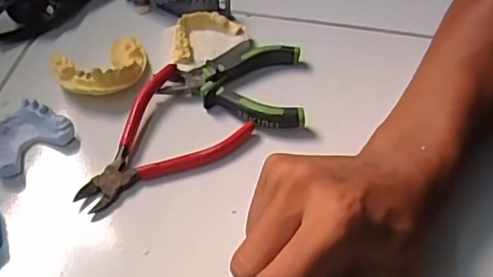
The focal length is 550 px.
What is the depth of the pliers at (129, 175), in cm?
38.0
